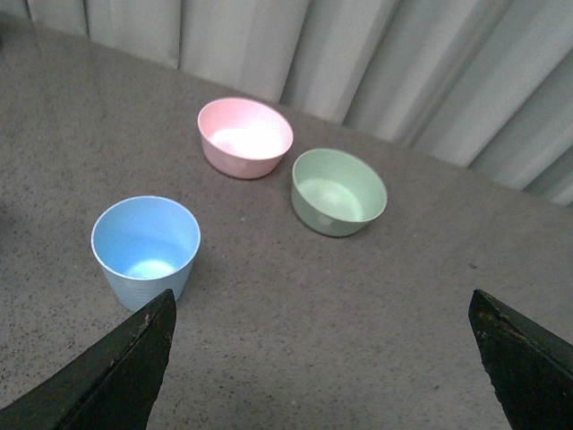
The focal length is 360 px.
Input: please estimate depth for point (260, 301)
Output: 34.4 cm
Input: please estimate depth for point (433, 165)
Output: 59.7 cm
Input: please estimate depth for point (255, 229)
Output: 39.9 cm
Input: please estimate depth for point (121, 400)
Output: 7.3 cm
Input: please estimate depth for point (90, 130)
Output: 42.8 cm
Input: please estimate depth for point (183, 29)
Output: 53.4 cm
